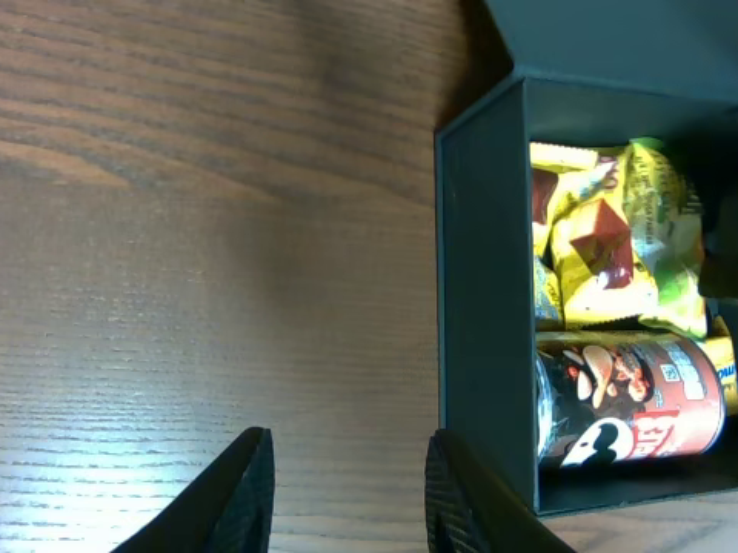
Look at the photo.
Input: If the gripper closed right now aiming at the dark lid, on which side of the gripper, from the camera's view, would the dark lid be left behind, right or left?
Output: right
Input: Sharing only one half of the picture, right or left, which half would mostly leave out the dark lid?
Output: left
